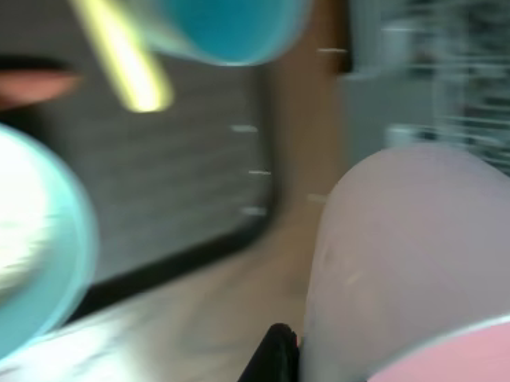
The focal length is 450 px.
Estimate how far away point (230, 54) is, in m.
0.207
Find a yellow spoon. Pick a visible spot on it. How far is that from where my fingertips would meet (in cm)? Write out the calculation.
Where the fingertips would meet: at (291, 347), depth ≈ 9.5 cm
Yellow spoon: at (138, 79), depth ≈ 26.0 cm
Forward = object depth - fingertip depth = 26.0 - 9.5 = 16.5 cm
Right of the fingertips ≈ -9.1 cm
Down from the fingertips ≈ -9.8 cm
Distance = sqrt(forward^2 + right^2 + down^2) = sqrt(16.5^2 + (-9.1)^2 + (-9.8)^2) = 21.2 cm
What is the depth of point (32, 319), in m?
0.218
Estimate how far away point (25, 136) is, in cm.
23.5
